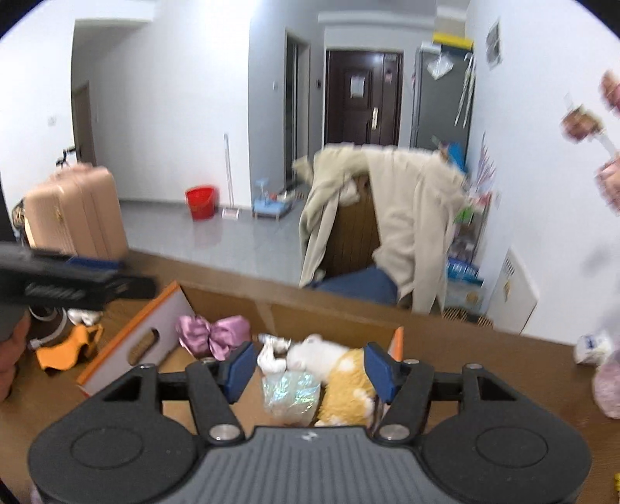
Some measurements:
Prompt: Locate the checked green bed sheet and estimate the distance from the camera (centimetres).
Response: Checked green bed sheet not found

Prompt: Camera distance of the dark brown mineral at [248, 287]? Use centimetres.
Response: No dark brown mineral in view

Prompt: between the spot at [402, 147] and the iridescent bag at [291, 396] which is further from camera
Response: spot at [402, 147]

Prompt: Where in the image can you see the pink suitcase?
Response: [74, 213]

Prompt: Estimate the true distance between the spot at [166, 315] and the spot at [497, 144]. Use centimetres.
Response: 185

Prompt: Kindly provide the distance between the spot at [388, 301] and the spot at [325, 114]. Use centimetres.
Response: 414

